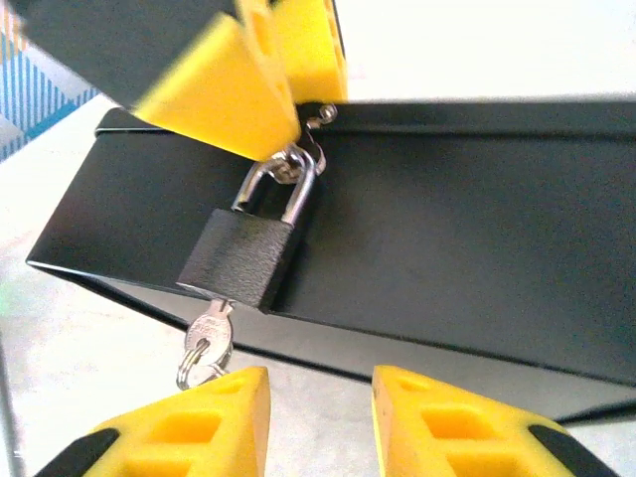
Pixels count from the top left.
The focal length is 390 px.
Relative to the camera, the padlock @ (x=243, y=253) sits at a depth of 118 millimeters.
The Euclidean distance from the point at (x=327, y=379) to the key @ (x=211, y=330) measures 182 millimeters.
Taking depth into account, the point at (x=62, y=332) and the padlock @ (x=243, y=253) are 341 millimeters apart.
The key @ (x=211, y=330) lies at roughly 115 millimeters from the camera.
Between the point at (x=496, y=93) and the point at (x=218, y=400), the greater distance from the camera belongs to the point at (x=496, y=93).
